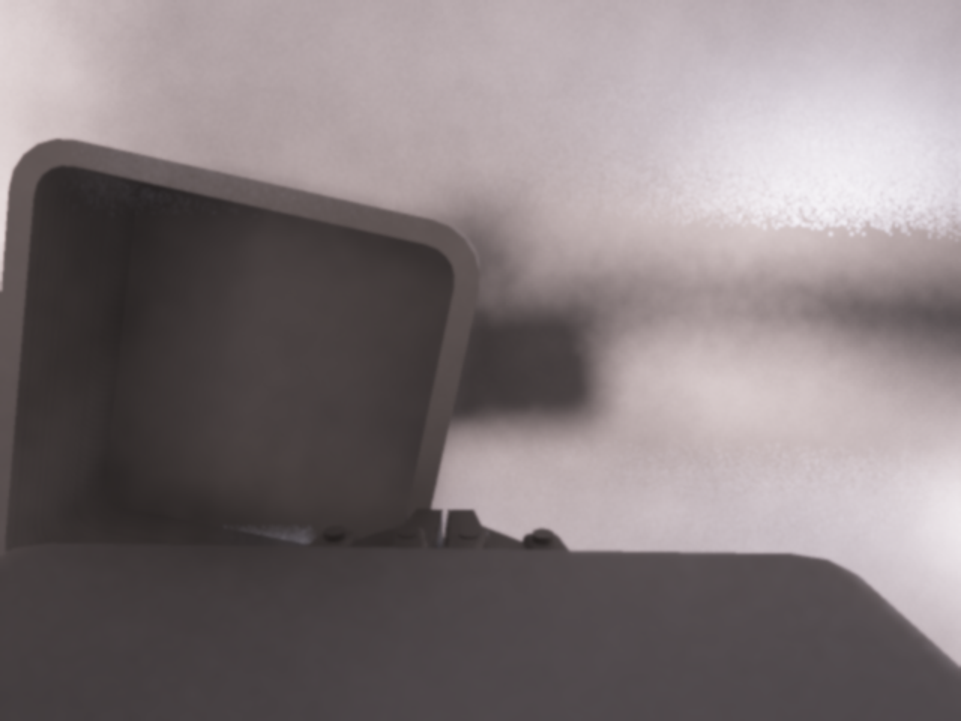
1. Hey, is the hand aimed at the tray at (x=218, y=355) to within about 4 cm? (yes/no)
no
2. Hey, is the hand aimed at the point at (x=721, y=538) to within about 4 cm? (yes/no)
no
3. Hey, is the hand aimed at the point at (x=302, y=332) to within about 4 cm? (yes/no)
no
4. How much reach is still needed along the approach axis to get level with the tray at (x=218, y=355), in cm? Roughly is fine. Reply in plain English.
To be level with the tray at (x=218, y=355), the gripper must still advance 4 cm.
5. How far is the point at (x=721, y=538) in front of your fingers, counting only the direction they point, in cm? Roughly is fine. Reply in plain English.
Only counting the approach direction, the point at (x=721, y=538) is forward of the fingertip plane by 5 cm.
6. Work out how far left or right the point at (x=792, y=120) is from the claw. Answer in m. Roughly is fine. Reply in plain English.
Measured sideways from the fingers, the position of the point at (x=792, y=120) is 0.09 m to the right.
